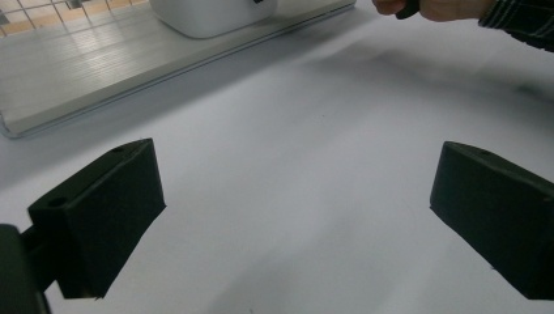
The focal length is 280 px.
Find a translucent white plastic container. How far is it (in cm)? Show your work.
Pixel: (203, 18)
Opposite edges: (161, 18), (261, 18)
Apparent size = 261 − 161 = 100 px
True size ≈ 10.4 cm
Distance = focal length × true size / apparent size = 280 × 10.4 / 100 = 29.1 cm
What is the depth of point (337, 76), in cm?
26.7
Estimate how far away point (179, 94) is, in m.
0.243
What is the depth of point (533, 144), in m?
0.209
